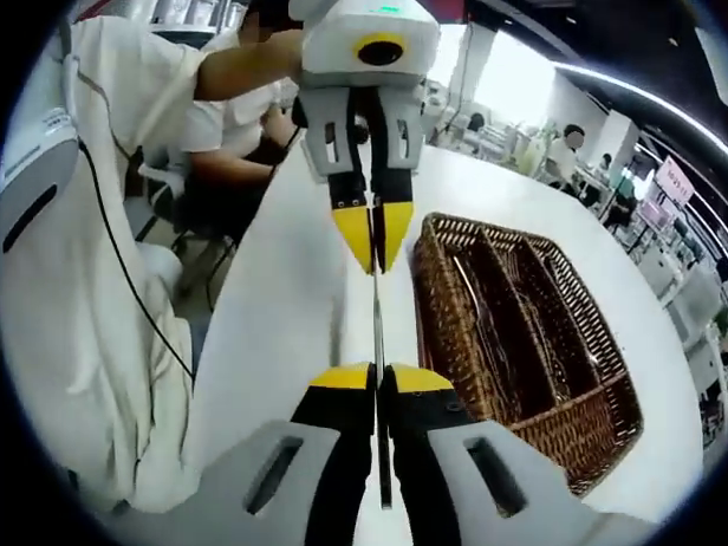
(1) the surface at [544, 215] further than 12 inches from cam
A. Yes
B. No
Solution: A.
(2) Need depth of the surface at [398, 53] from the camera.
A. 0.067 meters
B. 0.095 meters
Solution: B.
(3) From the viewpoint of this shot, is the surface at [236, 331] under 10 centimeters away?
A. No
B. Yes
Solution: A.
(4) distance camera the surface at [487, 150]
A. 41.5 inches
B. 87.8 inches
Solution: B.
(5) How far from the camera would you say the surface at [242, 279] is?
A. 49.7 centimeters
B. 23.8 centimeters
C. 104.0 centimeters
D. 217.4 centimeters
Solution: B.
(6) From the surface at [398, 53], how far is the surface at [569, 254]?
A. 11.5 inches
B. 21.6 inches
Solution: B.
